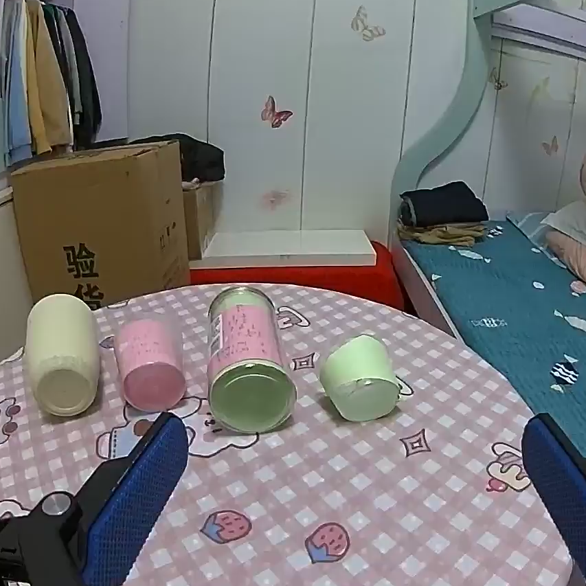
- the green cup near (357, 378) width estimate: 5.6 cm
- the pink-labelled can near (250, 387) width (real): 5.8 cm
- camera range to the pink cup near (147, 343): 32.8 cm
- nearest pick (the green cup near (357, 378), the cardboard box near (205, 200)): The green cup
